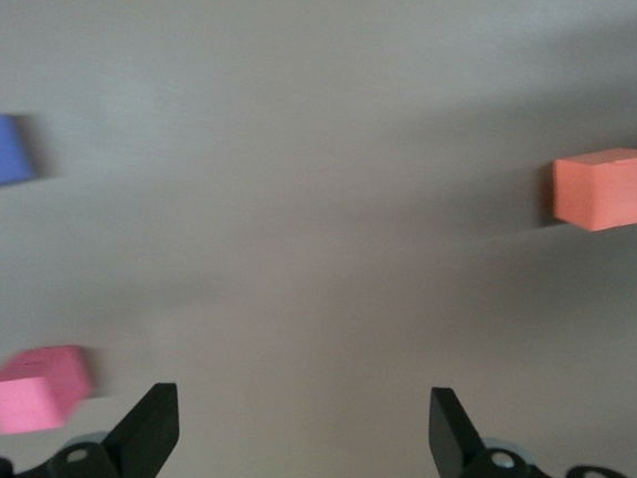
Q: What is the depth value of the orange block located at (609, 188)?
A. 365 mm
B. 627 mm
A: A
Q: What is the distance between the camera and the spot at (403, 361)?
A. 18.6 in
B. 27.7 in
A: A
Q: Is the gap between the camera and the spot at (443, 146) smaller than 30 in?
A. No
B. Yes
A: B
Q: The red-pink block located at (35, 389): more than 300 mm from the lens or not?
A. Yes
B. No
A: A
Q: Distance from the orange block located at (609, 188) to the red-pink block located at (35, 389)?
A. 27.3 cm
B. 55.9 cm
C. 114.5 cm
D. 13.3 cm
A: B
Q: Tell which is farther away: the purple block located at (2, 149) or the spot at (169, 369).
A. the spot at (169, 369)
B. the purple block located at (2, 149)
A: A
